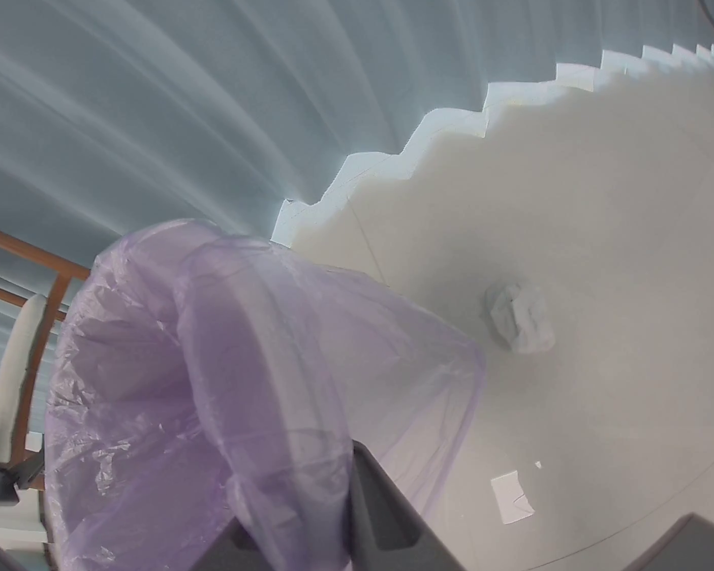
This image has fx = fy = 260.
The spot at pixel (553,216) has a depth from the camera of three hundred eighty-four millimetres.
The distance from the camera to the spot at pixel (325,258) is five hundred forty-four millimetres.
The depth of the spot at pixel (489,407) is three hundred thirteen millimetres.
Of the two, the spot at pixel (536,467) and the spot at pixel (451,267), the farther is the spot at pixel (451,267).
